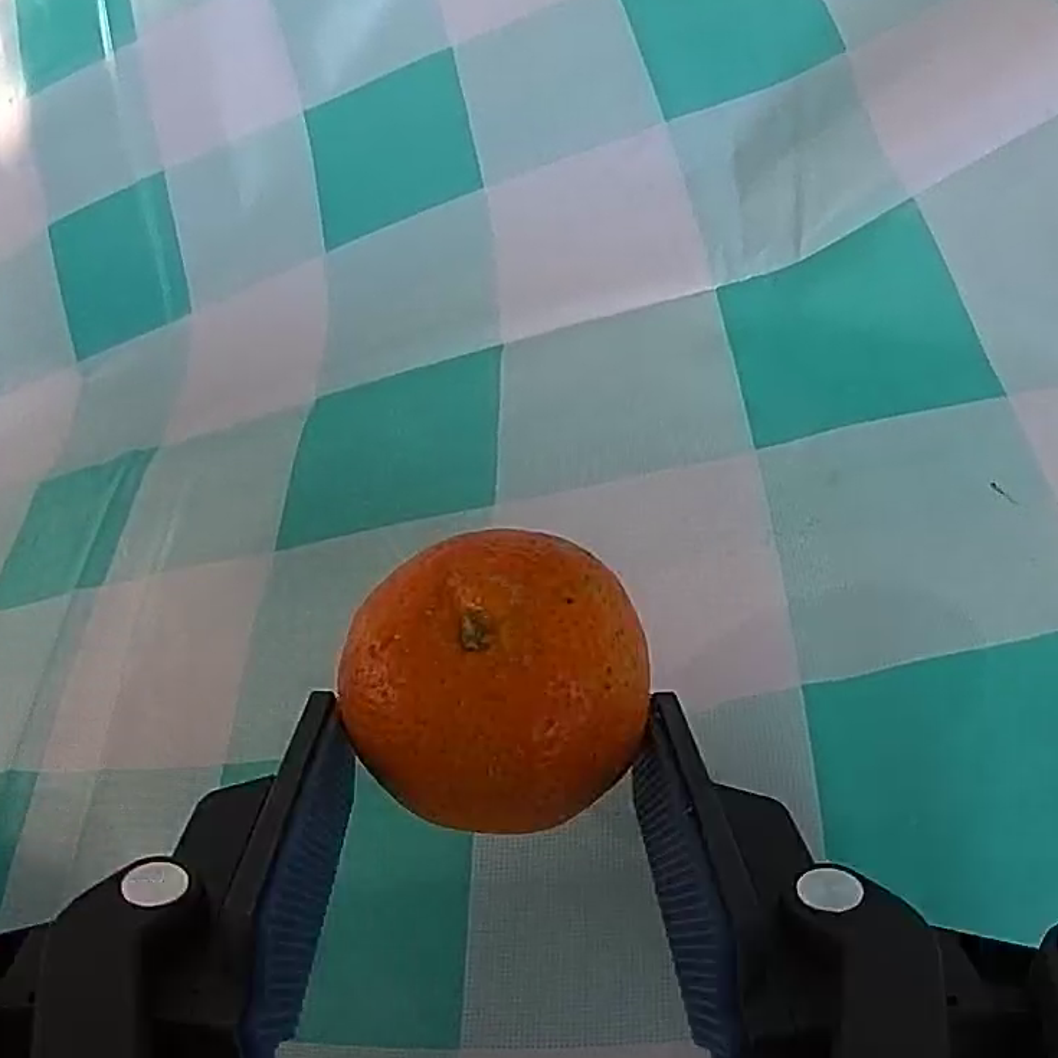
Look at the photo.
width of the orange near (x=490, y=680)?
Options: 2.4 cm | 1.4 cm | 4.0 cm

4.0 cm

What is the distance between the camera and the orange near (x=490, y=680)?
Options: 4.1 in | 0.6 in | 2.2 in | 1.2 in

4.1 in

